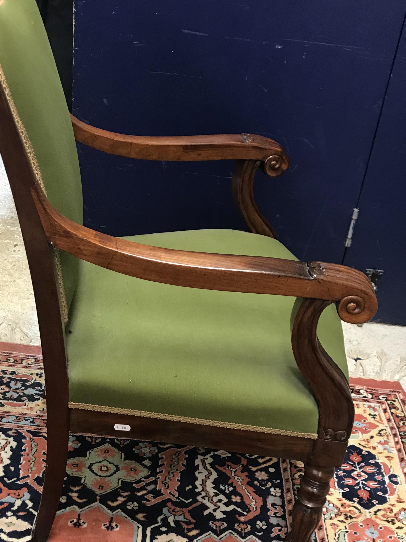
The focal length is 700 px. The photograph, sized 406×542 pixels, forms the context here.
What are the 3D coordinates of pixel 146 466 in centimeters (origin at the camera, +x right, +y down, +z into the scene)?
(-13, 46, 162)

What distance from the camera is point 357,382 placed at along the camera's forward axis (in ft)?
6.50

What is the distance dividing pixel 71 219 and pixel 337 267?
473mm

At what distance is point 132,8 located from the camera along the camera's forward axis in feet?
5.87

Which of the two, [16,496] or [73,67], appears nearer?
[16,496]

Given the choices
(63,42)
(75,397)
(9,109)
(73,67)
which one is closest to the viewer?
(9,109)

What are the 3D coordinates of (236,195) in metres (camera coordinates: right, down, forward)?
(0.08, -0.18, 1.68)

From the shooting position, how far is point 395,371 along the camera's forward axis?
2.05m

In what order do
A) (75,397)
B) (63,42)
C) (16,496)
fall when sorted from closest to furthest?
(75,397) < (16,496) < (63,42)

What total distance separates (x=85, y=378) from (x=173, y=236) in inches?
18.4

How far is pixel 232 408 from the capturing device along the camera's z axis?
1.21 metres

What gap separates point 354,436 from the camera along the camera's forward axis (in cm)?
179

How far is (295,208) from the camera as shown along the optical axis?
2.07 meters

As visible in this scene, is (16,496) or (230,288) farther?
(16,496)

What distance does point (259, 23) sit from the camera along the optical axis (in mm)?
1808

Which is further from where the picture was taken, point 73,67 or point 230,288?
point 73,67

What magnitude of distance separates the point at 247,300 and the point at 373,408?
2.25 ft

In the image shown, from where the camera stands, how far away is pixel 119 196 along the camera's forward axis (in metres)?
2.05

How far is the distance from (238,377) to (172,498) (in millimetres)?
476

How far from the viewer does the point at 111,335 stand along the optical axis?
1.25 m

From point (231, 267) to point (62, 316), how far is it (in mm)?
314

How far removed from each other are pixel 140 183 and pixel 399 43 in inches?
30.7

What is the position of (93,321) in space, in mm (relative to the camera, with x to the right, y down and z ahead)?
(-204, 94, 1280)
